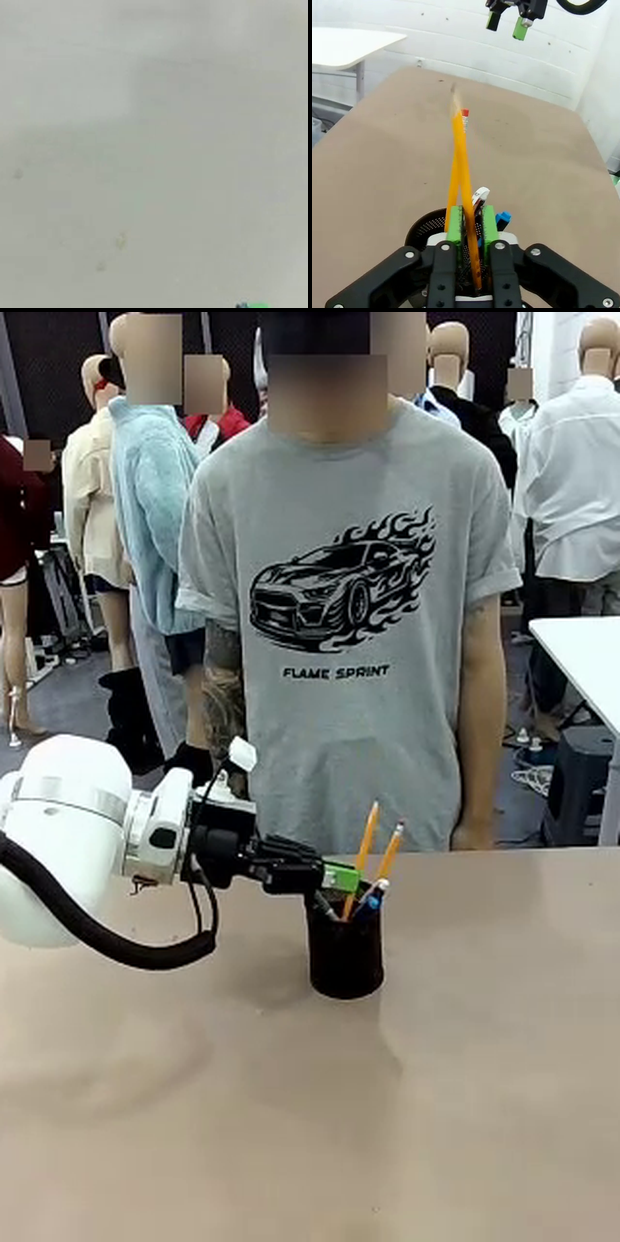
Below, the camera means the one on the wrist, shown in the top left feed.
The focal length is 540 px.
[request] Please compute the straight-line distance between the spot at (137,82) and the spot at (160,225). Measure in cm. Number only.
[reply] 9.1
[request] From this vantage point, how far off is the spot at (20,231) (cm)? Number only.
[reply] 33.7
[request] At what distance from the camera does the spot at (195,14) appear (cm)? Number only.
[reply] 31.1
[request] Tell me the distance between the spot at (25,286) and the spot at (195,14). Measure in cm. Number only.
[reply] 20.6
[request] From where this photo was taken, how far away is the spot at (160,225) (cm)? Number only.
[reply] 34.2
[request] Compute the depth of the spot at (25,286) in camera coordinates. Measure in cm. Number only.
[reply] 34.7
